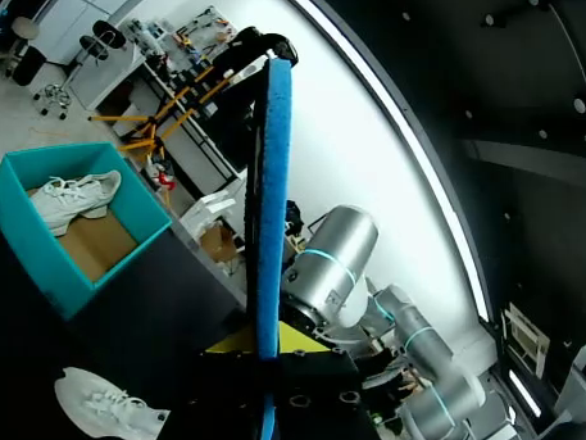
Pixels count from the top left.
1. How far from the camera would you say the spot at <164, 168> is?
I'd estimate 2.10 m.
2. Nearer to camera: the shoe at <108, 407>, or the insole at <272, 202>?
The insole is in front.
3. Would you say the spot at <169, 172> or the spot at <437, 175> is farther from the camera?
The spot at <437, 175> lies farther out.
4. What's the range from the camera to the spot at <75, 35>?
The camera is 1.60 m from the spot at <75, 35>.
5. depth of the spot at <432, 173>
2.82 m.
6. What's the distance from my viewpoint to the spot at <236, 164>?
Roughly 2.63 m.
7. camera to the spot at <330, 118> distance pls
2.97 m, roughly.
